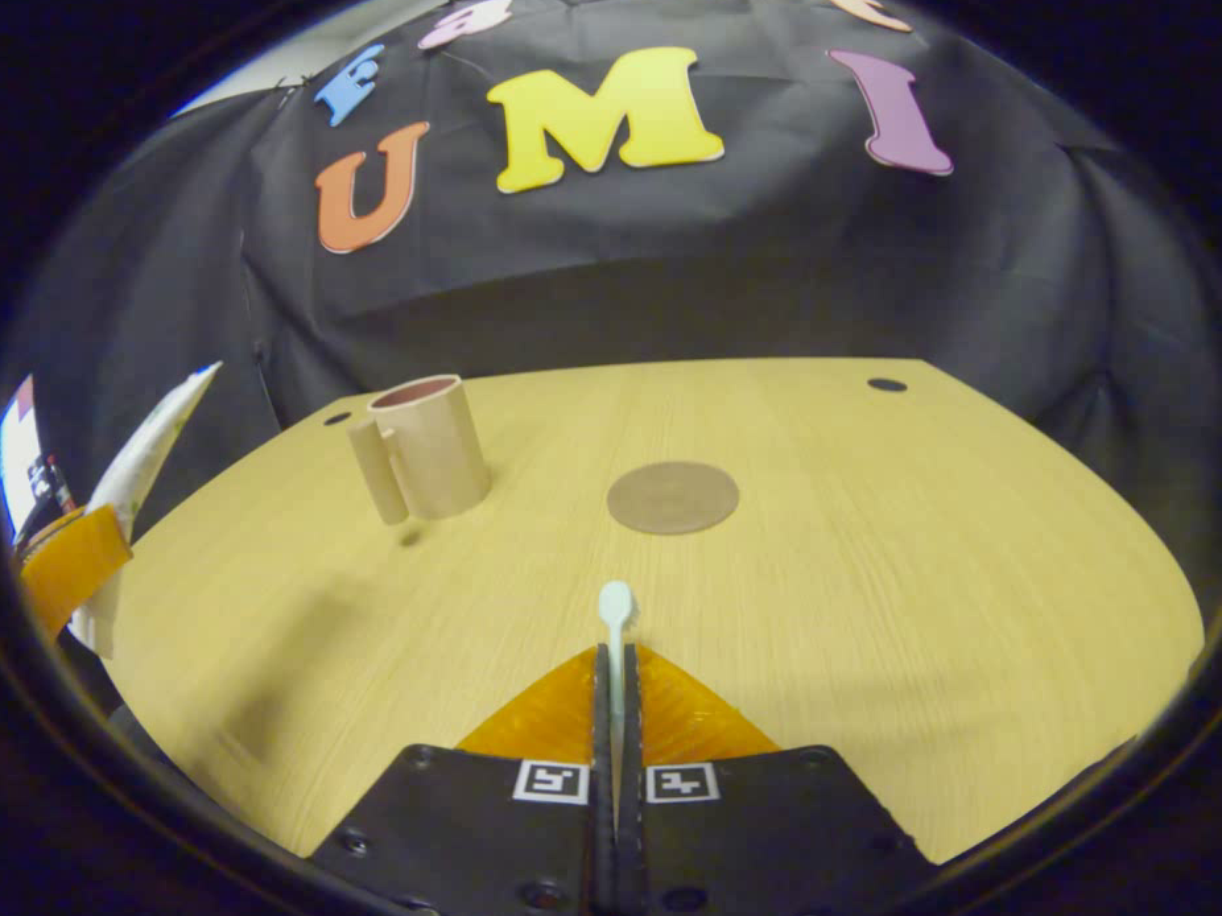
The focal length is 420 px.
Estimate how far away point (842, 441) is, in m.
0.341
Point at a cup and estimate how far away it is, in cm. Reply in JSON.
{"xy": [412, 440], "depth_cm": 26.4}
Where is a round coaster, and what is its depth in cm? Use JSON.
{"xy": [676, 495], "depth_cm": 29.5}
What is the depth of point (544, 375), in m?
0.639
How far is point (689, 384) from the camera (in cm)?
51.9
